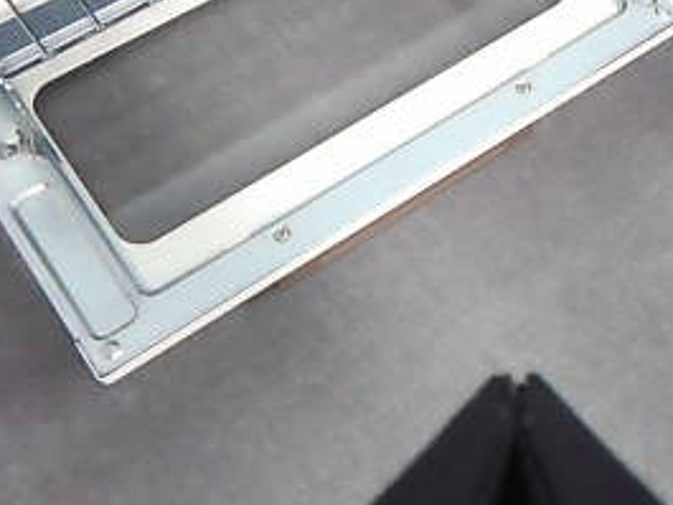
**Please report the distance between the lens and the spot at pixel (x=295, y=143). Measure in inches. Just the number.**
21.0

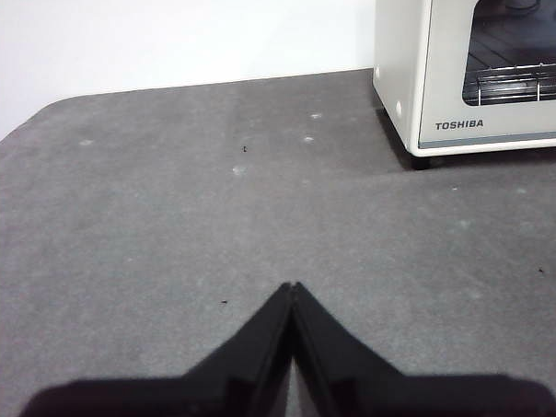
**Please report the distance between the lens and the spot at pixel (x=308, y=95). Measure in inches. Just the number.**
24.3

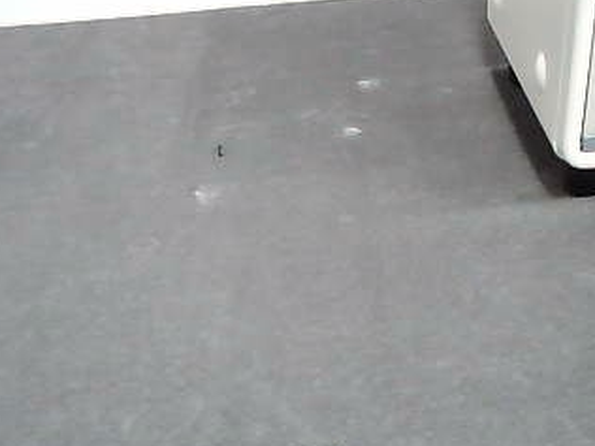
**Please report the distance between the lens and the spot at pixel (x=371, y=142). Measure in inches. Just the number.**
18.8

